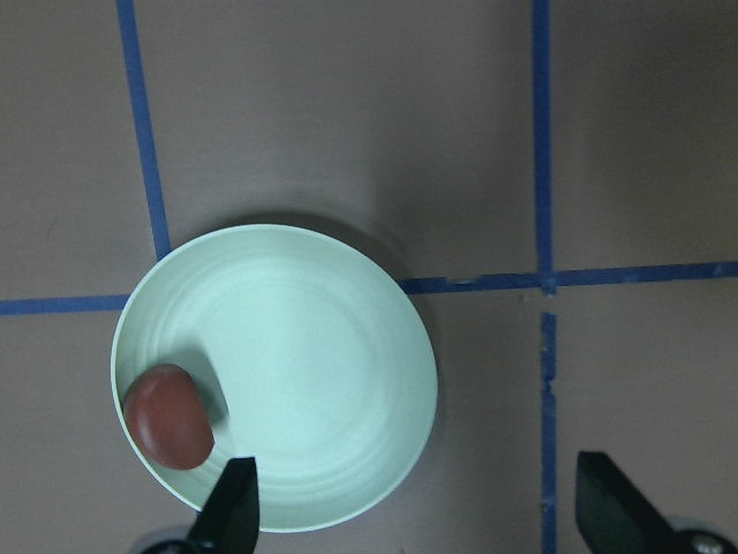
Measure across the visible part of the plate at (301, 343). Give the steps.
Physical size ≈ 20.1 cm
Edges: (116, 327), (431, 425)
Apparent size = sqrt((431 - 116)^2 + (425 - 327)^2) = 330 px
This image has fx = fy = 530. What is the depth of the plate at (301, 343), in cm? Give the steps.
Depth = focal length * physical size / apparent size = 530 * 20.1 / 330 = 32.3 cm
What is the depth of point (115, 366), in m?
0.328
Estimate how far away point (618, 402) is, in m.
0.356
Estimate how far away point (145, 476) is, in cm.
37.3
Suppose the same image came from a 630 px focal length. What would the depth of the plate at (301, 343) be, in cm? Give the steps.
Depth = focal length * physical size / apparent size = 630 * 20.1 / 330 = 38.4 cm
